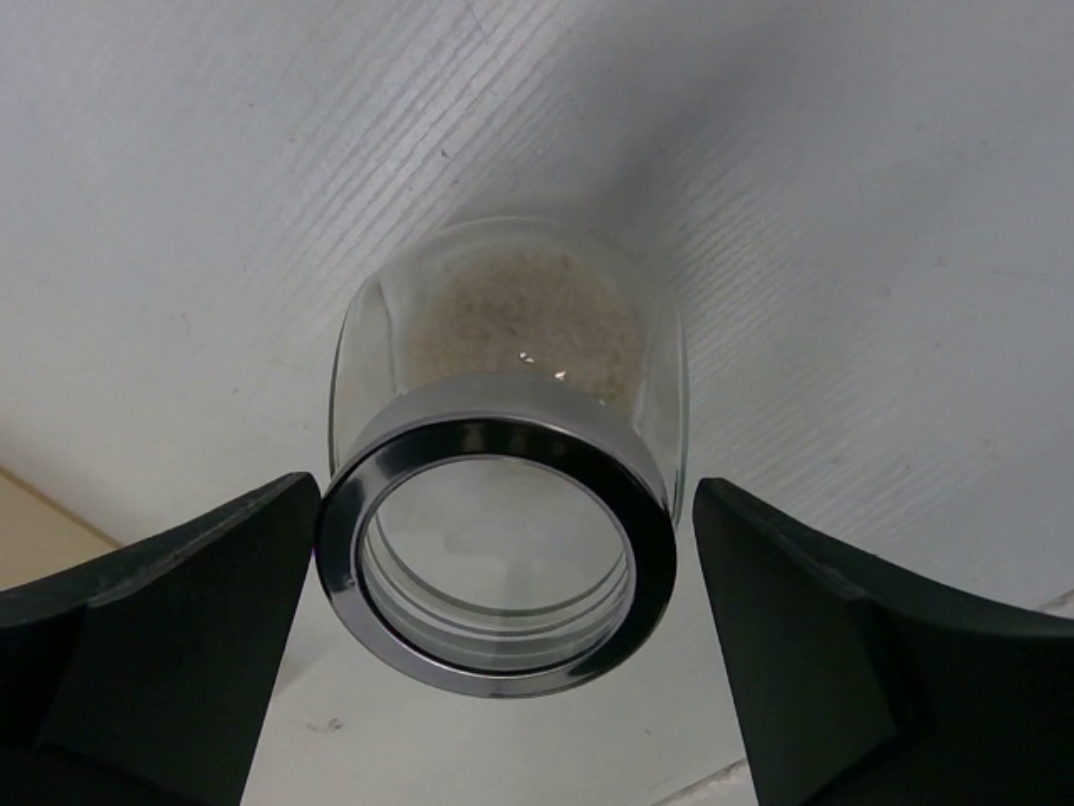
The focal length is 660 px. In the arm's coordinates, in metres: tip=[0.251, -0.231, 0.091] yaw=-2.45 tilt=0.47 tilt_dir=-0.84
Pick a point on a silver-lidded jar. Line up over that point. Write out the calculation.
Silver-lidded jar: pixel (521, 336)
Where the gripper would land: (518, 376)
Error right in the image: about 0.002 m
Error up in the image: about 0.017 m
Image right, in the arm's axes = (cos(yaw), sin(yaw)) = (cos(-2.45), sin(-2.45)) = (-0.770, -0.638)
Image up, in the arm's axes = (-sin(yaw), cos(yaw)) = (0.638, -0.770)
Move = error right * image right + error up * image up = 0.002 * (-0.770, -0.638) + 0.017 * (0.638, -0.770) = (0.009, -0.014) m
New position = tip + move = (0.251, -0.231) + (0.009, -0.014) = (0.260, -0.245) m
Length of the move = sqrt(0.009^2 + (-0.014)^2) = 0.017 m
Lined up before the move (within 0.02 m)? 0.017 < 0.02, so yes
